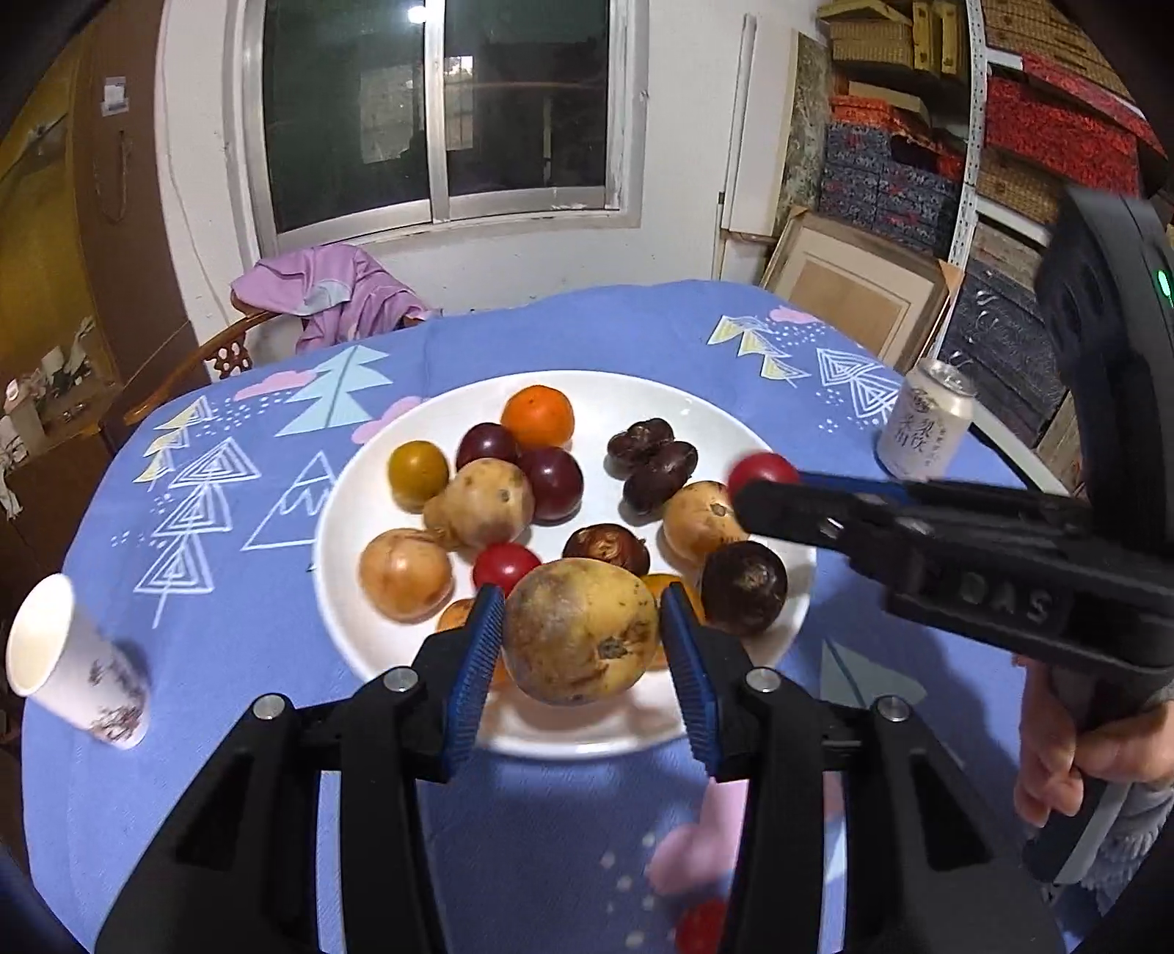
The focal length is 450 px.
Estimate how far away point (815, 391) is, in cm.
38.6
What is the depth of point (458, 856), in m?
0.126
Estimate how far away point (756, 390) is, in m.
0.375
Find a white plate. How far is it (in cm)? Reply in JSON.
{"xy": [642, 717], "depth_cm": 15.4}
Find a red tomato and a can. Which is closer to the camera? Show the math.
Red tomato: at (503, 564), depth ≈ 19.4 cm
Can: at (927, 425), depth ≈ 25.5 cm
Comparison: 19.4 < 25.5
Closer to the camera: red tomato
